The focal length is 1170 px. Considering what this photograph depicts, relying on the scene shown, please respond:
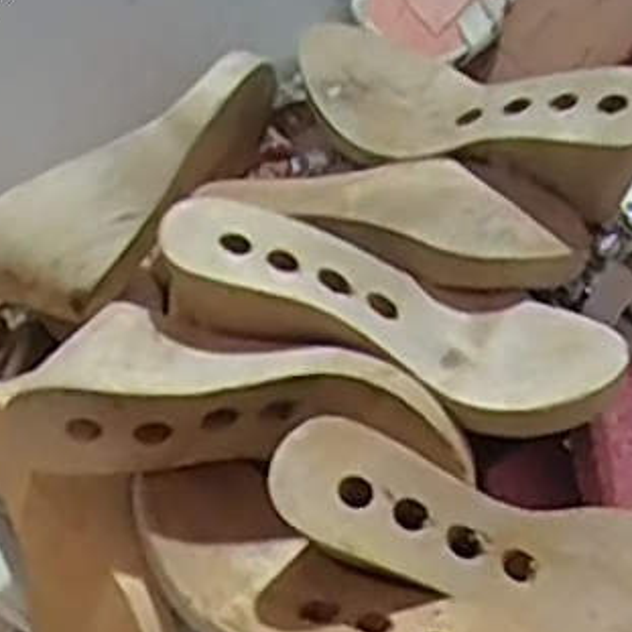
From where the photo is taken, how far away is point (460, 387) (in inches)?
22.56

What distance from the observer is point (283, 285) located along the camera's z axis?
1.864ft

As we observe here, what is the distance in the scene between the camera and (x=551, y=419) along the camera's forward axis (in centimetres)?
56.7

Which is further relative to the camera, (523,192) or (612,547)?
(523,192)

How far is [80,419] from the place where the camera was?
0.535 meters

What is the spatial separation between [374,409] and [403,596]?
0.292ft

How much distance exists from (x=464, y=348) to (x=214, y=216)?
5.53 inches

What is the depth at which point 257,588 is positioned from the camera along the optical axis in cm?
56.2

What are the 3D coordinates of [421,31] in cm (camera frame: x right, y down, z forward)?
(6.4, -17.1, 72.3)

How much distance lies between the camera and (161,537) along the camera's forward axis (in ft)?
1.800

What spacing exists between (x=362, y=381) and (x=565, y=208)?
0.151 meters

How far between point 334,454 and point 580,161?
19.7cm

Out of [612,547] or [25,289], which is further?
[25,289]

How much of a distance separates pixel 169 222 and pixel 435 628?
9.03 inches

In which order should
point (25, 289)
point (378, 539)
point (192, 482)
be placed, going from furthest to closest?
1. point (25, 289)
2. point (192, 482)
3. point (378, 539)

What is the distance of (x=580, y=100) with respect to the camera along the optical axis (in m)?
0.607

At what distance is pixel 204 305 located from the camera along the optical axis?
57.3 cm

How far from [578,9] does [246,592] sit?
42.6cm

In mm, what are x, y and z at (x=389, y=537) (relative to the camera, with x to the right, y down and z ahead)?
(33, 100, 521)

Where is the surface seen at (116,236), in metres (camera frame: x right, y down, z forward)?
(-0.110, -0.043, 0.657)

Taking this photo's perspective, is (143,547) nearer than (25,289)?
Yes

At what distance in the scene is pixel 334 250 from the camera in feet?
1.938

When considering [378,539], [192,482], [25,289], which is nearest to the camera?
[378,539]
